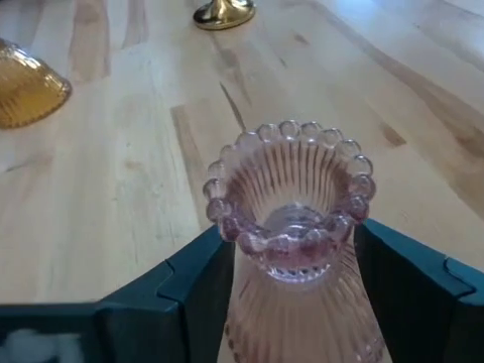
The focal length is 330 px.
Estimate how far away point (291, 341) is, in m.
0.126
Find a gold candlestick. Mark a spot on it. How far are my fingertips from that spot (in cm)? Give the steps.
Where the fingertips would meet: at (302, 235), depth ~ 10.9 cm
Gold candlestick: at (222, 14), depth ~ 32.9 cm
Forward = object depth - fingertip depth = 32.9 - 10.9 = 22.0 cm
Right of the fingertips ~ -6.0 cm
Down from the fingertips ~ -18.5 cm
Total distance = sqrt(forward**2 + right**2 + down**2) = sqrt(22.0**2 + (-6.0)**2 + (-18.5)**2) = 29.4 cm
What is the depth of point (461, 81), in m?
0.229
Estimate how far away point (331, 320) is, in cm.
12.7
